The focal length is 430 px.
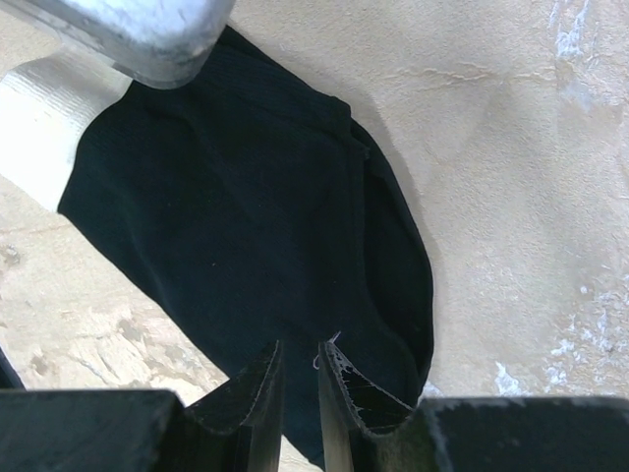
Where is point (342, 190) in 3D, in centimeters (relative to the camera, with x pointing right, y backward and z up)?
(1.2, -18.6, 2.0)

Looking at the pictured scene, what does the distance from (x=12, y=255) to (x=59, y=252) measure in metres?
0.037

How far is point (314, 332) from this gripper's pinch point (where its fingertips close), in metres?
0.061

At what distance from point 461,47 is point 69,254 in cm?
22.8

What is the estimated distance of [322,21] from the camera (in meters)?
0.178

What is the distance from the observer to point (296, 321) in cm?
20.6

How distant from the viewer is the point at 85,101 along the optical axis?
6.90 inches

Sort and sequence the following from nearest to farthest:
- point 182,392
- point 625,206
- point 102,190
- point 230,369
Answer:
point 625,206 < point 102,190 < point 230,369 < point 182,392

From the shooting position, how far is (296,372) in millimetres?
214

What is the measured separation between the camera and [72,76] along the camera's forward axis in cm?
18.0

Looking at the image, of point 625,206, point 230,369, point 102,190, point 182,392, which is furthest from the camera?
point 182,392

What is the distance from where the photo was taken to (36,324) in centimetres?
26.2

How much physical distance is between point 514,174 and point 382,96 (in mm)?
63

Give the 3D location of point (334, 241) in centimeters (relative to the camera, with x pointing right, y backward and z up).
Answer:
(0.9, -19.3, -0.2)

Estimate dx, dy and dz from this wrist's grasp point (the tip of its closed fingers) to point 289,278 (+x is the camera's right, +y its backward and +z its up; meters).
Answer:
(-0.006, -0.055, 0.018)

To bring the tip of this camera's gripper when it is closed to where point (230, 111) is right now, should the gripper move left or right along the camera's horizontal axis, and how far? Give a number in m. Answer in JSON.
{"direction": "left", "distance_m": 0.032}

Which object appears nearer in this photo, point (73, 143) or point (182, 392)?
point (73, 143)

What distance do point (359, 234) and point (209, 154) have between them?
76 millimetres

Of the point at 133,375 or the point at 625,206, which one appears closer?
the point at 625,206

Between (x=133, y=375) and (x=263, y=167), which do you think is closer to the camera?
(x=263, y=167)

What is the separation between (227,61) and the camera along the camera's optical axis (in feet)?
0.601

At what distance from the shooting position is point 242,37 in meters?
0.185

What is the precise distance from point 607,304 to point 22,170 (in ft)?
0.863

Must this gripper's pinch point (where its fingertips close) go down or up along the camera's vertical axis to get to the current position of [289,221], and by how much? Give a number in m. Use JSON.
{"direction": "up", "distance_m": 0.044}

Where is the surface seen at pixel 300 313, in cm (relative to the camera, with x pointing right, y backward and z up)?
(-0.7, -20.4, -3.7)

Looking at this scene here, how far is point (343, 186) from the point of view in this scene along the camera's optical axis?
18.6 cm
